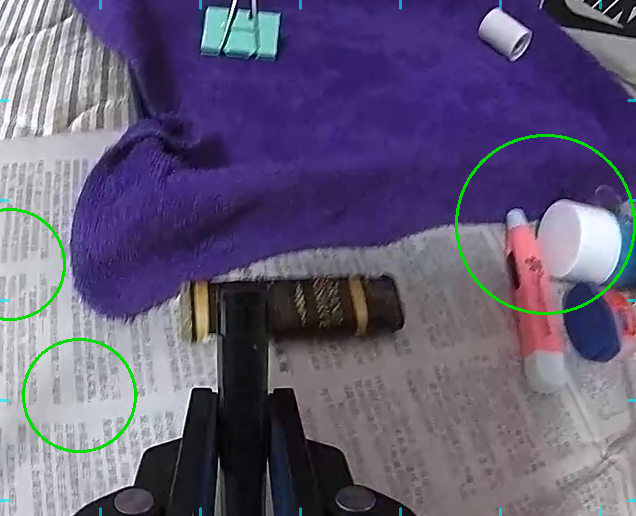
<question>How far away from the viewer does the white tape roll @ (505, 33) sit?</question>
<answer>328 millimeters</answer>
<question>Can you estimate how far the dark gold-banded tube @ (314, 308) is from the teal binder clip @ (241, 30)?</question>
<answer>172 millimeters</answer>
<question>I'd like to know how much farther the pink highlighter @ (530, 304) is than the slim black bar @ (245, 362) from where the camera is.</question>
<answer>87 millimeters</answer>
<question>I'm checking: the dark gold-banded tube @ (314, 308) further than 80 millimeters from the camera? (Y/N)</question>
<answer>Y</answer>
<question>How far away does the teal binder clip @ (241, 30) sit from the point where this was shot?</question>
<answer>257 millimeters</answer>
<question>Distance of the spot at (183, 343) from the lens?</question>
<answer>163 millimeters</answer>
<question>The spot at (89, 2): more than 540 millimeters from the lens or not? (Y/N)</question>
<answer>N</answer>
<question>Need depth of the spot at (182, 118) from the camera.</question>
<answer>188 millimeters</answer>
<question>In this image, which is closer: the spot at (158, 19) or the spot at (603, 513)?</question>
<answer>The spot at (603, 513)</answer>
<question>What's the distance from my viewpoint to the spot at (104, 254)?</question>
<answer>152 millimeters</answer>
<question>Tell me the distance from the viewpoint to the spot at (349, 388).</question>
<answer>168 millimeters</answer>
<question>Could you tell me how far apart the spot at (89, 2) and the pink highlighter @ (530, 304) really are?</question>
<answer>271 millimeters</answer>
